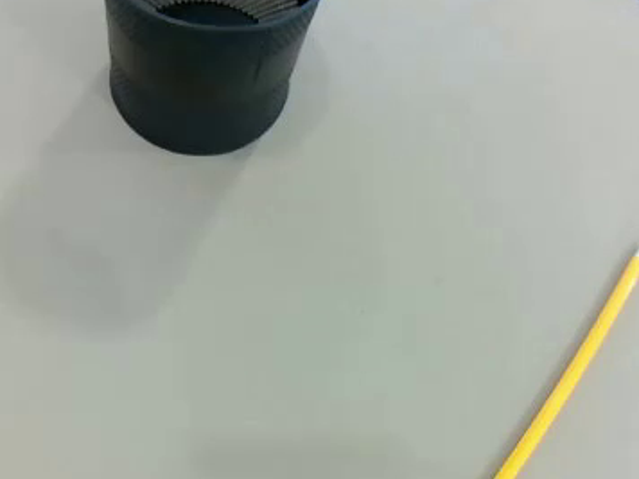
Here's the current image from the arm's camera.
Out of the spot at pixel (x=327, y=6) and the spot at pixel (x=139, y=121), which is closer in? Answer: The spot at pixel (x=139, y=121).
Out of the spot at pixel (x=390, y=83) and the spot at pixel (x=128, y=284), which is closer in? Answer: The spot at pixel (x=128, y=284).
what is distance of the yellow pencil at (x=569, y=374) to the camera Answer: 289 mm.
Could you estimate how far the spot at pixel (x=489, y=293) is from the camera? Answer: 297 mm.
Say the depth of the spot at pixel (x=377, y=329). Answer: 280 mm.
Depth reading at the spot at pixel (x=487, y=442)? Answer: 277 mm.
